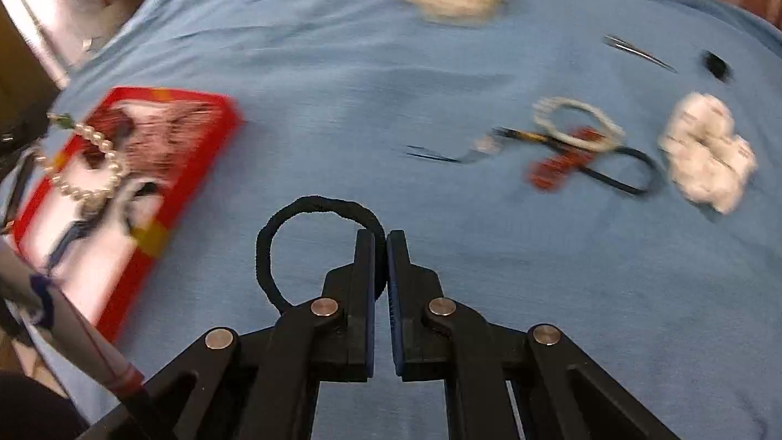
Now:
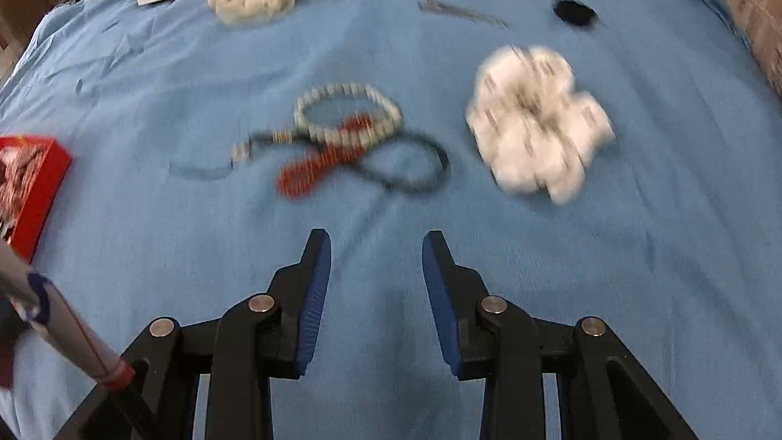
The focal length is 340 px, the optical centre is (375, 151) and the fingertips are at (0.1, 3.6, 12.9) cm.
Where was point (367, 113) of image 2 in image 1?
[595, 127]
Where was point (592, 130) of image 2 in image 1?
[745, 163]
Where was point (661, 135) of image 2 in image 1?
[775, 174]
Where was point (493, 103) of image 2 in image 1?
[684, 133]
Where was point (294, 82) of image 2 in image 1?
[519, 87]
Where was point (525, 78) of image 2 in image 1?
[707, 118]
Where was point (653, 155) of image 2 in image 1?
[770, 189]
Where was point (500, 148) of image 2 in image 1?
[689, 169]
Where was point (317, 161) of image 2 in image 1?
[560, 161]
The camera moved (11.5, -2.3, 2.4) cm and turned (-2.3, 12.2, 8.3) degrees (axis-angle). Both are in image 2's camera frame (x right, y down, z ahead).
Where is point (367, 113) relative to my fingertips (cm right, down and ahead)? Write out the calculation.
Match in image 1: (595, 127)
Lens distortion: too large to triangulate
Depth ≈ 22.4 cm
Right of the camera = (x - centre x) × depth / focal length = (367 - 375) × 22.4 / 340 = -0.5 cm
Down from the camera = (y - centre y) × depth / focal length = (113 - 151) × 22.4 / 340 = -2.5 cm
Offset = (right, down, depth) - fingertips = (-0.5, -2.5, 22.4) - (0.1, 3.6, 12.9) = (-0.6, -6.1, 9.5) cm
Between the fingers? no
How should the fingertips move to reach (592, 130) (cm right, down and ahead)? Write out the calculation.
Match in image 1: (745, 163)
Lens distortion: too large to triangulate
Depth ≈ 15.8 cm
Right of the camera ≈ 11.9 cm
Down from the camera ≈ -1.2 cm
Offset = (right, down, depth) - fingertips = (11.9, -1.2, 15.8) - (0.1, 3.6, 12.9) = (11.8, -4.8, 2.9) cm
Between the fingers? no
